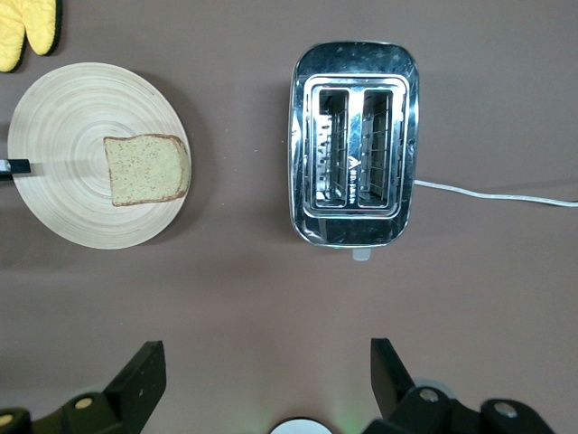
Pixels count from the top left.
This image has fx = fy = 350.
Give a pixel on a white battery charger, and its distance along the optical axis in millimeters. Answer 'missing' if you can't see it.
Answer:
missing
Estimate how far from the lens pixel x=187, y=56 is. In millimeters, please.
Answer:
575 mm
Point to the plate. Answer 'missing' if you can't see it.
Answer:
x=63, y=195
